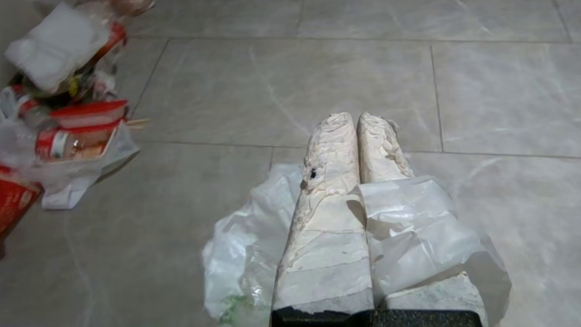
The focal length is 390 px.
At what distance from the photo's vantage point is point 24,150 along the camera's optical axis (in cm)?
92.9

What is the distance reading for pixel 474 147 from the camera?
2.914 feet

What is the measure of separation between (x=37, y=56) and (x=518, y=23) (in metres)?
1.354

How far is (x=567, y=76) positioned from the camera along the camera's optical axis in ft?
3.197

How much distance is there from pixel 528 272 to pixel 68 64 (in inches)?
45.68

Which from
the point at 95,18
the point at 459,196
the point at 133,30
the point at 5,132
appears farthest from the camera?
the point at 133,30

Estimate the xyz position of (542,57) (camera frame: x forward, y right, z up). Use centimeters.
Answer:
(102.0, 70.0, 29.5)

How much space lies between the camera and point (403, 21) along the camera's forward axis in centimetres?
116.7

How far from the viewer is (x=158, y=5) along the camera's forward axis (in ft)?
4.416

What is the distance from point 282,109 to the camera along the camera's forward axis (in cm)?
102.1

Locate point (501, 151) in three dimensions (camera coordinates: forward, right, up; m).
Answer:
(0.873, 0.493, 0.027)

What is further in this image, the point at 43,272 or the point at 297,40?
the point at 297,40

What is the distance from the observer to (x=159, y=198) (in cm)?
91.4

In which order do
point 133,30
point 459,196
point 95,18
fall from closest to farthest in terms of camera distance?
point 459,196 → point 95,18 → point 133,30

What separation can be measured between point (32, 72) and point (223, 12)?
56.9cm

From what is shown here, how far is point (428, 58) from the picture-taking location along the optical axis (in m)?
1.065

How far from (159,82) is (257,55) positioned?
28.9cm

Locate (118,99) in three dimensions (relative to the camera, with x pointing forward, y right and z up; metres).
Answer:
(1.105, -0.471, 0.178)

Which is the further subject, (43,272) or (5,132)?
(5,132)

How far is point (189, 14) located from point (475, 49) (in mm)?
911

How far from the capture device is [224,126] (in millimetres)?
1011

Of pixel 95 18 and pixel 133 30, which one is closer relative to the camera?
pixel 95 18

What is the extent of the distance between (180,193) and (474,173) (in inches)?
26.26
